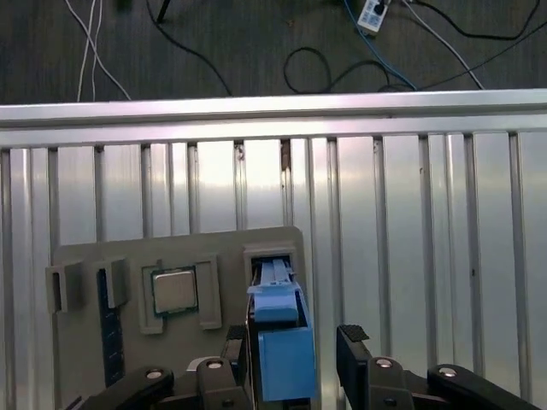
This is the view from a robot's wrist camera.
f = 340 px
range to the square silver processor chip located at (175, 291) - 11 inches
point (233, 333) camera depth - 5 inches
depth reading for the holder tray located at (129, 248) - 11 inches
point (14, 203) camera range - 11 inches
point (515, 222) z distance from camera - 12 inches
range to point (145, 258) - 11 inches
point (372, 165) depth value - 12 inches
